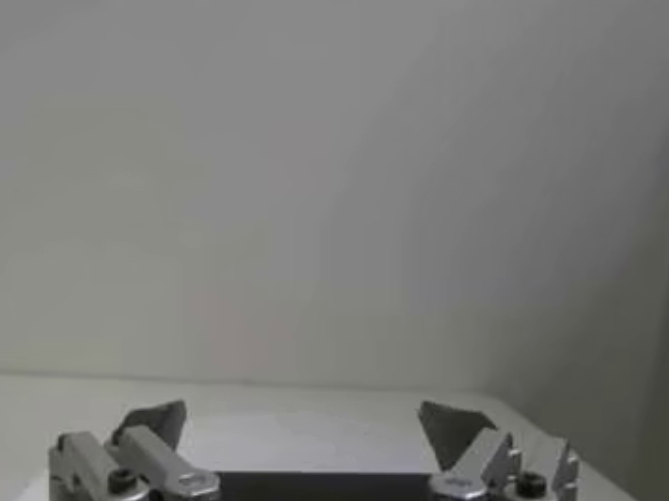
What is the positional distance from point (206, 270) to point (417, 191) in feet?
0.766

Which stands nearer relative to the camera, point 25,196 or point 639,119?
point 25,196

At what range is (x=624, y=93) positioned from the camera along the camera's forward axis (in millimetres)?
681

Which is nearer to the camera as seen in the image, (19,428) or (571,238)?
(19,428)

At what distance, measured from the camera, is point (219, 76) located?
609 millimetres

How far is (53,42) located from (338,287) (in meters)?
0.374

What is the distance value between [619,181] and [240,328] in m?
0.434

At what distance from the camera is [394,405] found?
627mm

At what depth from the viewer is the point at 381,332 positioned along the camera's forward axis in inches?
26.18

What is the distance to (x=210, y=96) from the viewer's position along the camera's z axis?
610 millimetres

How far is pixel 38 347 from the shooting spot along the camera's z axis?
0.600 meters

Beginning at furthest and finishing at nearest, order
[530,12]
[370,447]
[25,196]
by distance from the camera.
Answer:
[530,12] > [25,196] > [370,447]

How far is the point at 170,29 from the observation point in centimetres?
59.7

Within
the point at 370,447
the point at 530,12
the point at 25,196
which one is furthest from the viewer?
the point at 530,12

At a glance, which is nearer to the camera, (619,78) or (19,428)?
(19,428)

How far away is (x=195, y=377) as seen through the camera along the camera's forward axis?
2.077ft

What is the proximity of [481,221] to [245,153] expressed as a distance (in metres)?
0.258

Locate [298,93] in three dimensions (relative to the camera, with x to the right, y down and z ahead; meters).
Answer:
(-0.037, -0.157, 0.623)

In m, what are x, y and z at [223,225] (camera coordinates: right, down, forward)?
(-0.114, -0.026, 0.623)

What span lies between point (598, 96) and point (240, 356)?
0.463 m

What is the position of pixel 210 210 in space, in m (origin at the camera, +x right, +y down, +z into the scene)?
(-0.127, -0.041, 0.620)

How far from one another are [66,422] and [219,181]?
0.886ft

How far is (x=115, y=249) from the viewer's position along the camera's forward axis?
606mm
